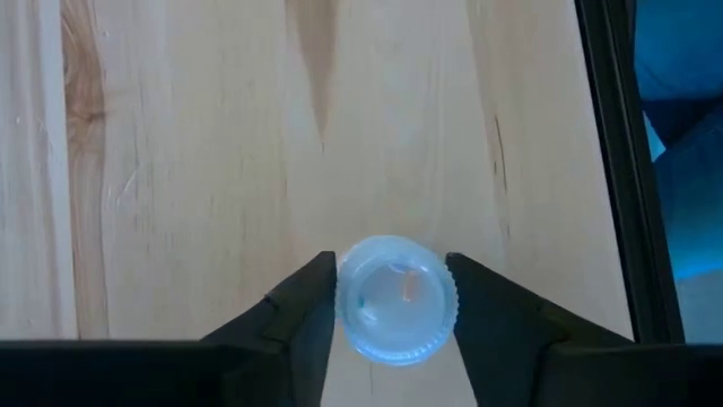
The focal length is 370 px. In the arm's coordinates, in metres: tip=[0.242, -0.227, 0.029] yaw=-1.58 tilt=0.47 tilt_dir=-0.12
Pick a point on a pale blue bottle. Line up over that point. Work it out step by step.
Pale blue bottle: at (397, 299)
Where the gripper would land: (397, 270)
Error right in the image ≈ -0.002 m
Error up in the image ≈ -0.007 m
Image right, in the arm's axes = (cos(yaw), sin(yaw)) = (cos(-1.58), sin(-1.58)) = (-0.009, -1.000)
Image up, in the arm's axes = (-sin(yaw), cos(yaw)) = (1.000, -0.009)
Move = error right × image right + error up × image up = -0.002 × (-0.009, -1.000) + (-0.007) × (1.000, -0.009) = (-0.007, 0.002) m
Target = tip + move = (0.242, -0.227) + (-0.007, 0.002) = (0.235, -0.225) m
Distance to move = √((-0.007)² + 0.002²) = 0.007 m
Lined up before moving (within 0.02 m)? 0.007 < 0.02, so yes
